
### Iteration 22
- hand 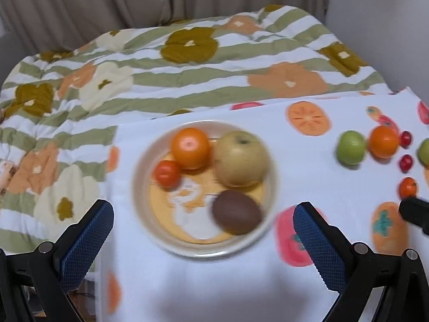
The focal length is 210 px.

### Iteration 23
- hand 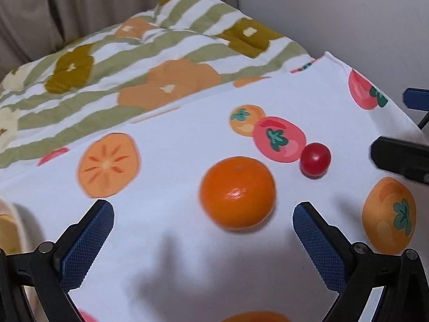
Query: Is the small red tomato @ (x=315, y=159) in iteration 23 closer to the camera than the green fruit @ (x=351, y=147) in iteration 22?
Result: yes
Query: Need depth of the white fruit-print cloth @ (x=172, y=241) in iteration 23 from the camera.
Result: 17.1 cm
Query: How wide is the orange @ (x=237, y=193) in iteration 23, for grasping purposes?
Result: 5.8 cm
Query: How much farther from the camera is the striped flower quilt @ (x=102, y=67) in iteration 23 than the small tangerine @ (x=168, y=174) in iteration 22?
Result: 36.3 cm
